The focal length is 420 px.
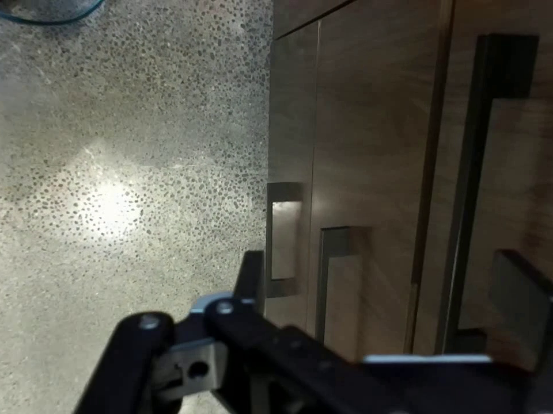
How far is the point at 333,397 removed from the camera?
0.074 meters

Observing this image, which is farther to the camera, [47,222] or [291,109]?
[47,222]

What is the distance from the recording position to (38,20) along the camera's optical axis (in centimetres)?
80.6

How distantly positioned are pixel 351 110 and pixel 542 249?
0.289 meters

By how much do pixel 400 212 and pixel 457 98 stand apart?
0.383ft

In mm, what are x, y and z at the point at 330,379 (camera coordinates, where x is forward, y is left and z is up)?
(80, -10, -33)

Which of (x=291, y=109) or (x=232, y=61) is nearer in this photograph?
(x=291, y=109)

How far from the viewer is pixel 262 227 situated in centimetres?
101.8

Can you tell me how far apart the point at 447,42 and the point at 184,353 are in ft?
0.964

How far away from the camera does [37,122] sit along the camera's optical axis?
0.853 metres

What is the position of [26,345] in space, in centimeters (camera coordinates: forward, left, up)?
(97.8, 55.8, -31.2)

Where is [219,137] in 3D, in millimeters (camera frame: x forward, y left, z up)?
(935, 124, 153)

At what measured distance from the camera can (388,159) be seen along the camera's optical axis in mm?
397

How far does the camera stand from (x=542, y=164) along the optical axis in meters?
0.232

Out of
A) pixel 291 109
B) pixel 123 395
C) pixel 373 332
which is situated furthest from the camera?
pixel 291 109

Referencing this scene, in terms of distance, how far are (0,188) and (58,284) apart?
0.764ft

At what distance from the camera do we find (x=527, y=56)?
0.758 feet

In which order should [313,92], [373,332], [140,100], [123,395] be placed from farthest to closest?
[140,100]
[313,92]
[373,332]
[123,395]

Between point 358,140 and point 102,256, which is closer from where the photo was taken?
point 358,140

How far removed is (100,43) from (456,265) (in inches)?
31.94

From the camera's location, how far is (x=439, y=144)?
31.7 cm

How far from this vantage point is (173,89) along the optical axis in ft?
2.915

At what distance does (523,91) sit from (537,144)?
3.1cm
